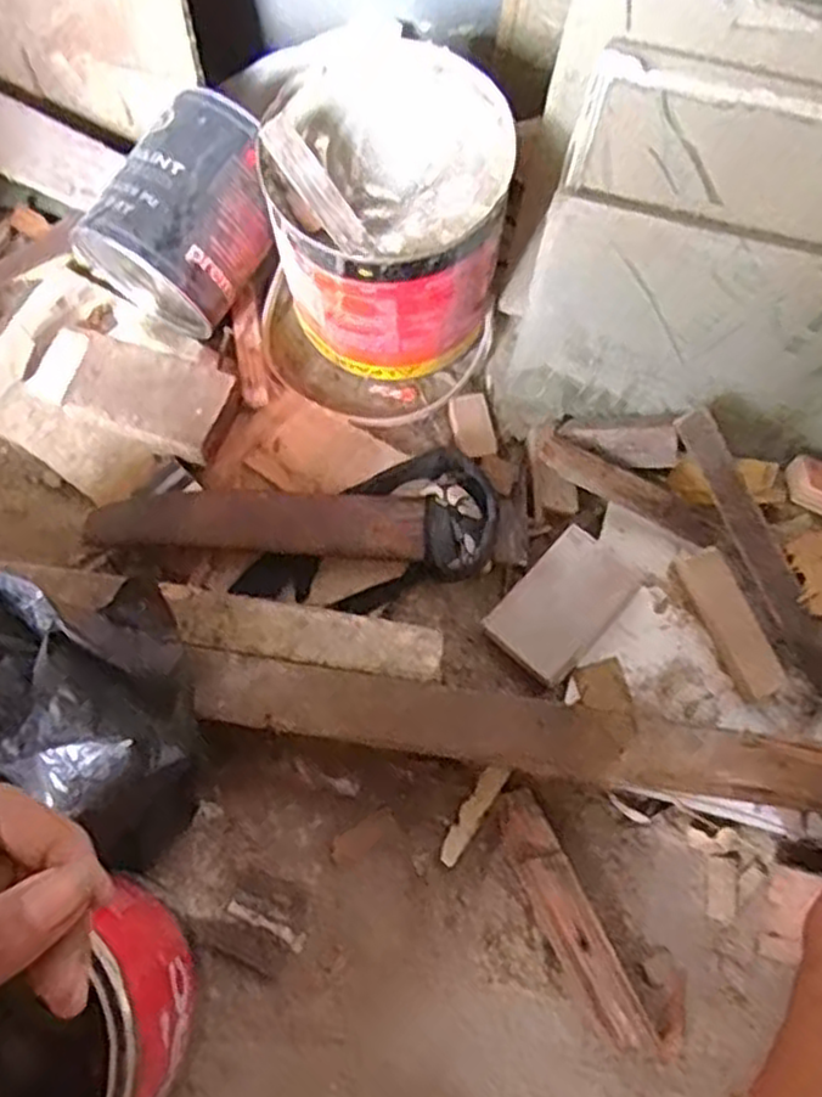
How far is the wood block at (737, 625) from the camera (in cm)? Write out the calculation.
Endpoints: (692, 554), (769, 698)
Real span: about 10.9 cm
Span in the image = sqrt((769 - 692)^2 + (698 - 554)^2) = 163 px
Focal length: about 850 px
Distance from the camera = focal length * real span / span in the image = 850 * 10.9 / 163 = 56.8 cm
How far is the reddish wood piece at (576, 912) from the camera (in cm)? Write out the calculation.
Endpoints: (511, 791), (647, 1057)
Real span: about 18.1 cm
Span in the image = sqrt((647 - 511)^2 + (1057 - 791)^2) = 299 px
Distance from the camera = focal length * real span / span in the image = 850 * 18.1 / 299 = 51.5 cm
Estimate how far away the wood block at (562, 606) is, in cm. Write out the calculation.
Endpoints: (609, 547), (514, 661)
Real span: about 9.9 cm
Span in the image = sqrt((609 - 514)^2 + (661 - 547)^2) = 148 px
Distance from the camera = focal length * real span / span in the image = 850 * 9.9 / 148 = 56.9 cm
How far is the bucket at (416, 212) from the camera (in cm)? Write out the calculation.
Endpoints: (414, 38), (346, 415)
Real span: about 25.2 cm
Span in the image = sqrt((414 - 346)^2 + (415 - 38)^2) = 383 px
Distance from the camera = focal length * real span / span in the image = 850 * 25.2 / 383 = 55.9 cm
